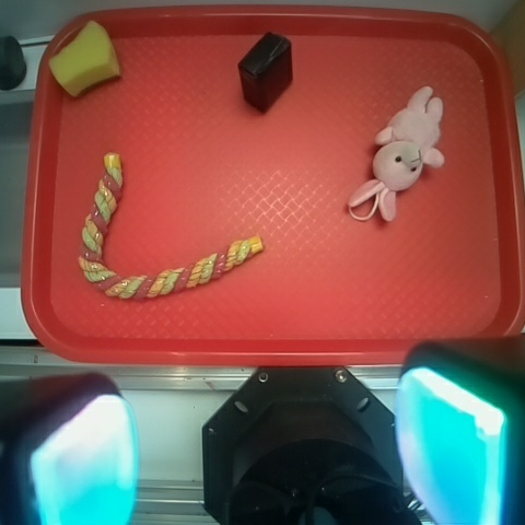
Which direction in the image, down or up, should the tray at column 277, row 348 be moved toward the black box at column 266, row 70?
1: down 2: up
2
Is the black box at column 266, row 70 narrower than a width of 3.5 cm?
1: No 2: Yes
1
